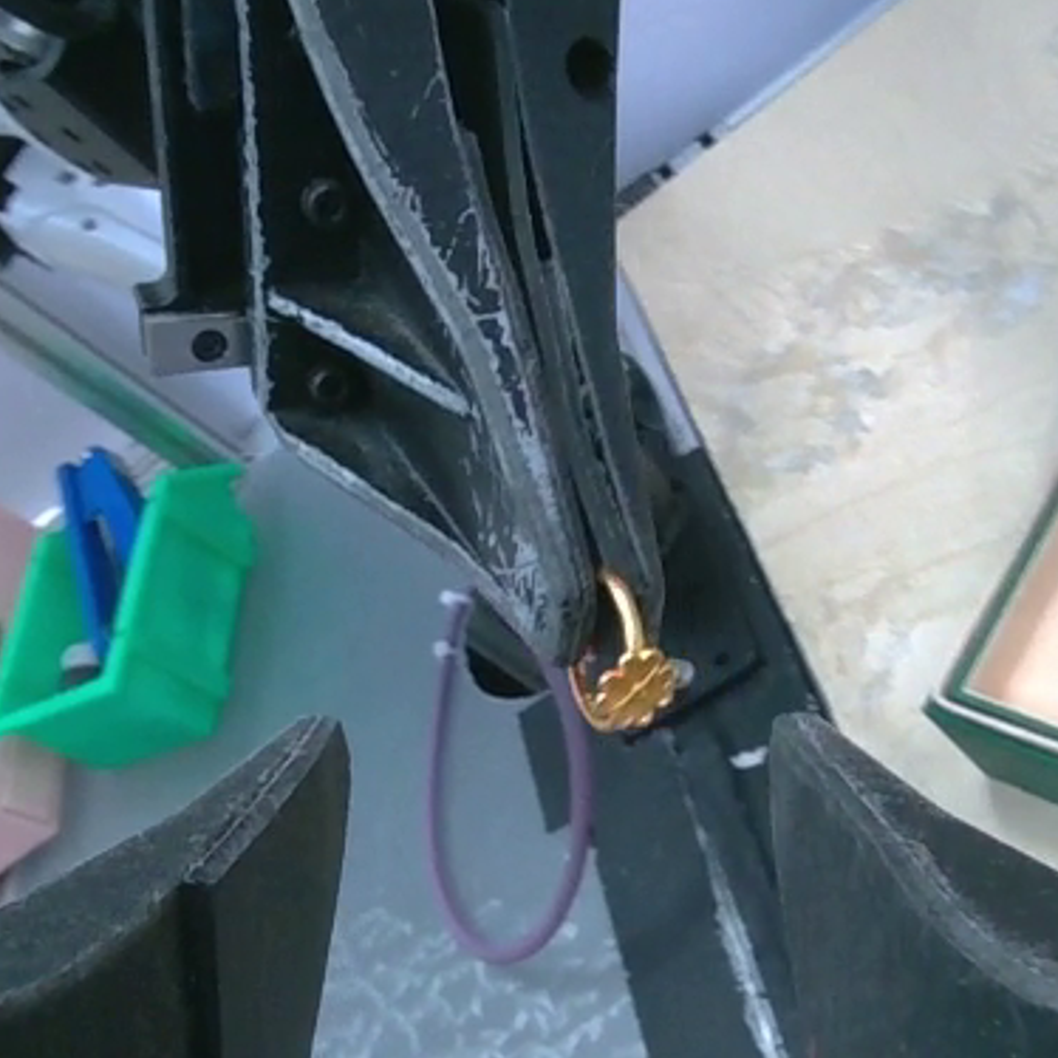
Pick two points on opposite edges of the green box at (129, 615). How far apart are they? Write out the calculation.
True size: about 17.6 cm
Edge pixels: (88, 765), (169, 474)
Size in the image = sqrt((169 - 88)^2 + (765 - 474)^2) = 302 px
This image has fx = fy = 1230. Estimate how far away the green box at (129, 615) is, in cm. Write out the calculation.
Distance from the camera = focal length * true size / size in the image = 1230 * 17.6 / 302 = 71.7 cm
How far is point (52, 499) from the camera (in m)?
0.911
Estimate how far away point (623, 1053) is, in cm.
45.3
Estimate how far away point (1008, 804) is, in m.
0.418
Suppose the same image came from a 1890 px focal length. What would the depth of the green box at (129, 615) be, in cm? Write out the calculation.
Distance from the camera = focal length * true size / size in the image = 1890 * 17.6 / 302 = 110.1 cm
